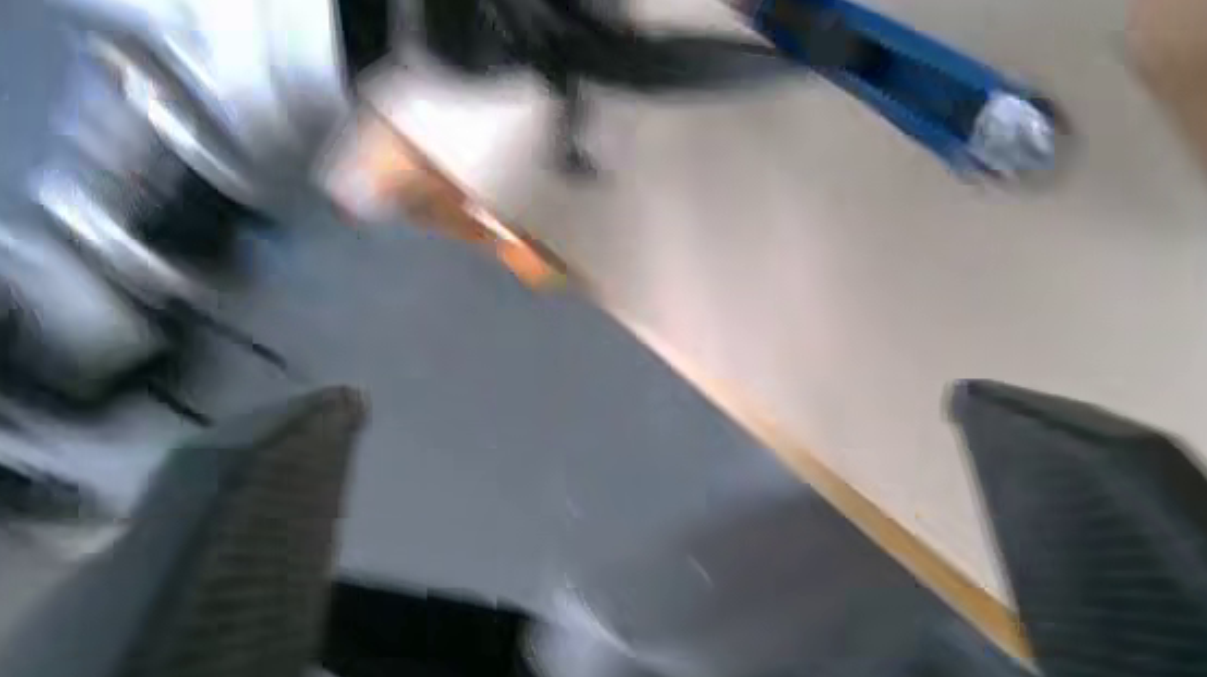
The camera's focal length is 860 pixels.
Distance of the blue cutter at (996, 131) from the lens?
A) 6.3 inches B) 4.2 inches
A) 6.3 inches
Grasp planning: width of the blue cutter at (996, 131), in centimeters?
1.8 centimeters
